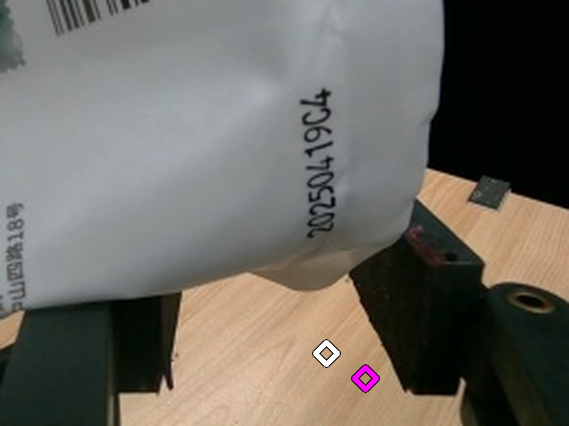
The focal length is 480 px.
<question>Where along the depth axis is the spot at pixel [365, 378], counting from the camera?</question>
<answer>9 inches, roughly.</answer>
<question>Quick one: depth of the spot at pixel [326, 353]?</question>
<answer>It's about 9 inches away.</answer>
